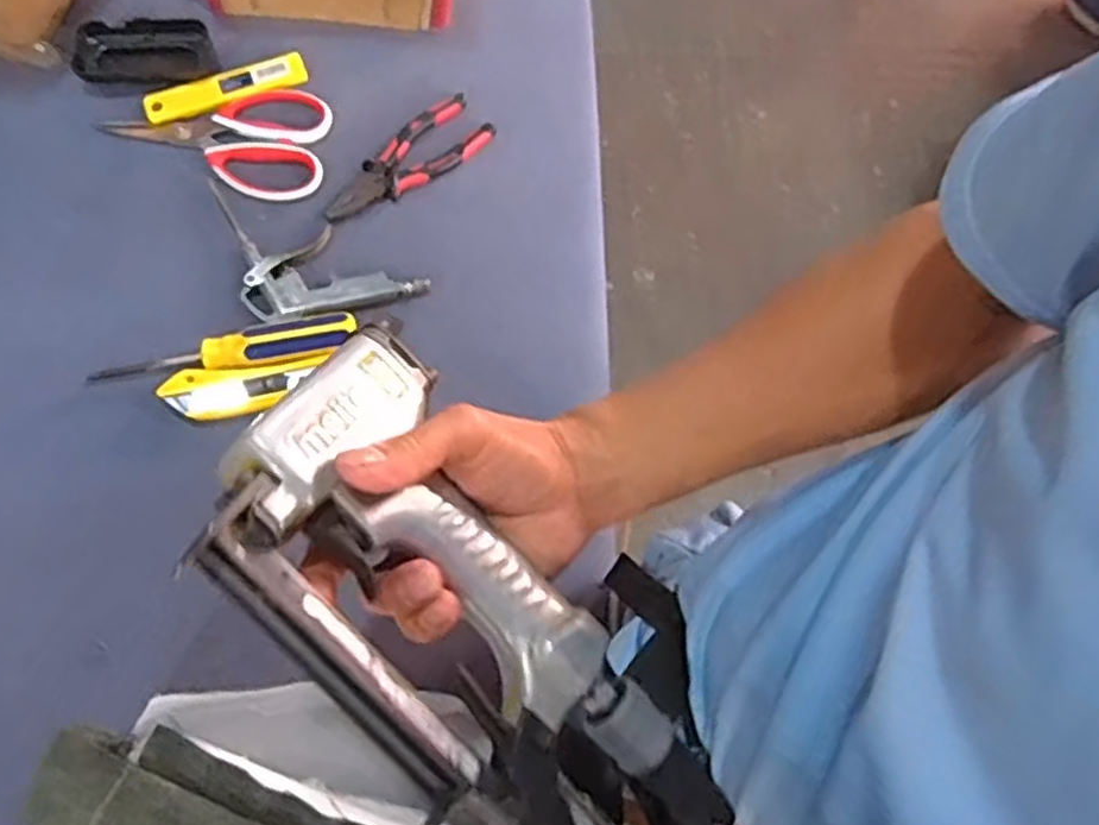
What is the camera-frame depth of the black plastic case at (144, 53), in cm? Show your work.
Edges: (71, 53), (216, 53)
Physical span across the line of sight ≈ 12.1 cm
Apparent span = 216 − 71 = 145 px
Focal length ≈ 840 px
Distance = focal length × physical span ÷ apparent span = 840 × 12.1 ÷ 145 = 70.1 cm
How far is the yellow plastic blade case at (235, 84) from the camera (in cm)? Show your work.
Edges: (143, 116), (306, 66)
Physical span across the line of sight ≈ 14.1 cm
Apparent span = √((306 − 143)² + (116 − 66)²) = 170 px
Distance = focal length × physical span ÷ apparent span = 840 × 14.1 ÷ 170 = 69.7 cm
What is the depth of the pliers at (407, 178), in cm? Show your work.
Edges: (332, 228), (489, 123)
Physical span across the line of sight ≈ 15.3 cm
Apparent span = √((489 − 332)² + (228 − 123)²) = 189 px
Distance = focal length × physical span ÷ apparent span = 840 × 15.3 ÷ 189 = 68.0 cm
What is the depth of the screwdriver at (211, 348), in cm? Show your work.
Edges: (85, 382), (358, 325)
Physical span across the line of sight ≈ 20.3 cm
Apparent span = √((358 − 85)² + (382 − 325)²) = 279 px
Distance = focal length × physical span ÷ apparent span = 840 × 20.3 ÷ 279 = 61.1 cm
